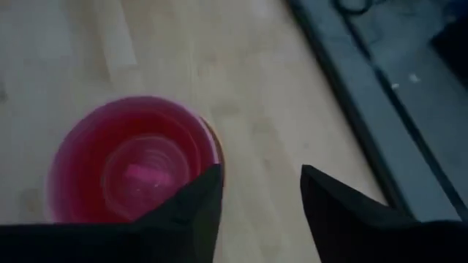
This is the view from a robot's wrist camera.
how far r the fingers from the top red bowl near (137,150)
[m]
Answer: The top red bowl near (137,150) is 0.190 m away.
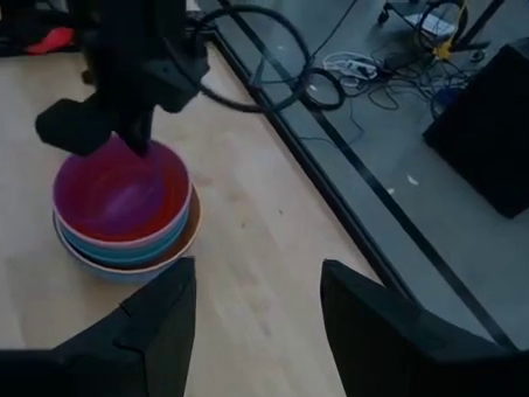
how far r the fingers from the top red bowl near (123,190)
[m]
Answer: The top red bowl near (123,190) is 0.379 m away.
